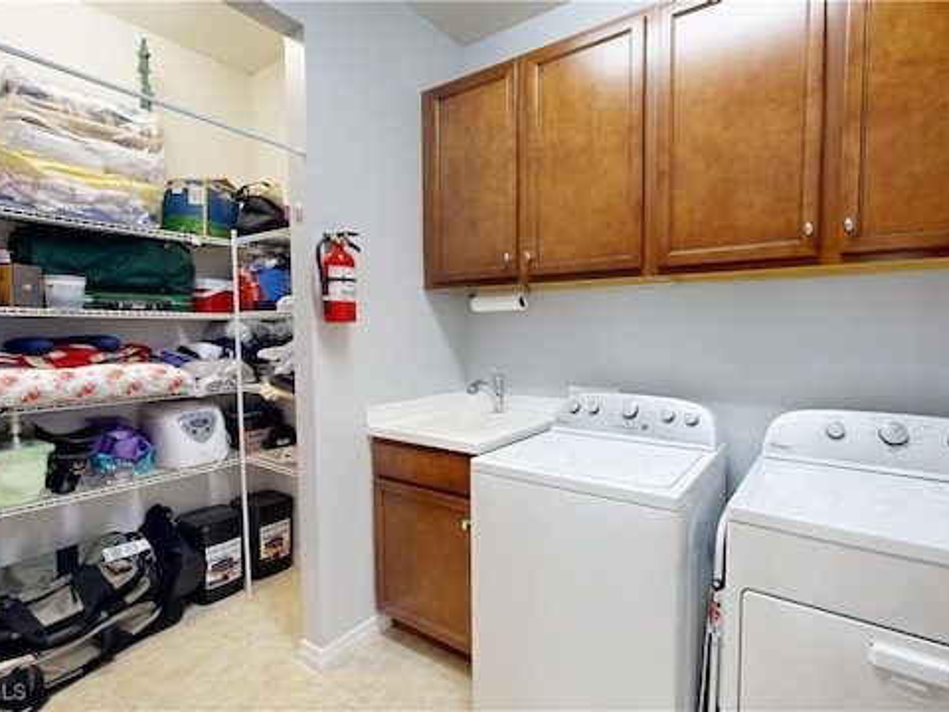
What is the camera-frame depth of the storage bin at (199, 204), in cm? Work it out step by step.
Opposite edges: (161, 209), (238, 209)
Actual size across the view ≈ 35.1 cm
Apparent size = 238 − 161 = 77 px
Focal length ≈ 470 px
Distance from the camera = focal length × actual size / apparent size = 470 × 35.1 / 77 = 214.2 cm
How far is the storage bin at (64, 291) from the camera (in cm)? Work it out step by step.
Opposite edges: (43, 291), (85, 291)
Actual size across the view ≈ 15.7 cm
Apparent size = 85 − 43 = 42 px
Distance from the camera = focal length × actual size / apparent size = 470 × 15.7 / 42 = 175.7 cm
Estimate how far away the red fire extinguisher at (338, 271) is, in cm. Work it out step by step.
Opposite edges: (338, 231), (338, 323)
Actual size across the view ≈ 31.3 cm
Apparent size = 323 − 231 = 92 px
Distance from the camera = focal length × actual size / apparent size = 470 × 31.3 / 92 = 159.9 cm
